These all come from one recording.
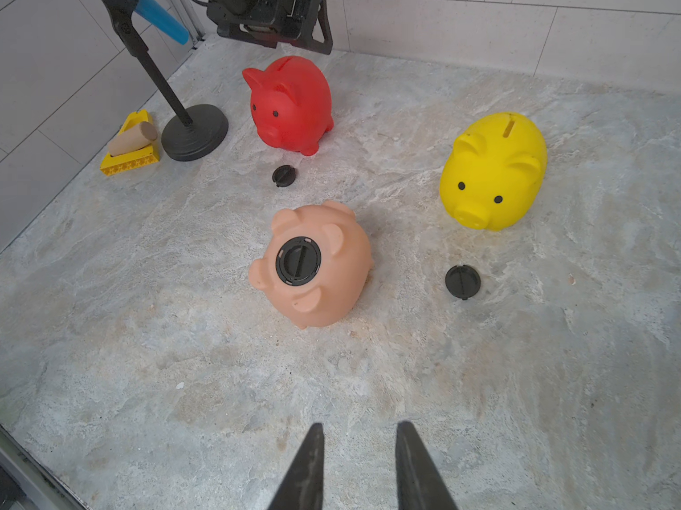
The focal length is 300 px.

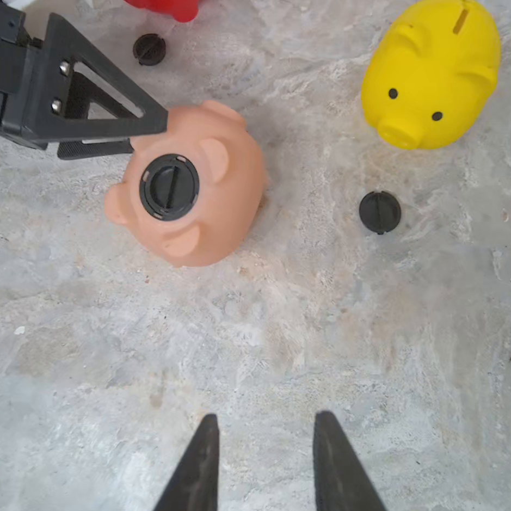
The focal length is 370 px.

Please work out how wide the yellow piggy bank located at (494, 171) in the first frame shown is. Roughly 0.091 m
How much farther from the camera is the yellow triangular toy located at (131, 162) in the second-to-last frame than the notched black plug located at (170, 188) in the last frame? 0.255 m
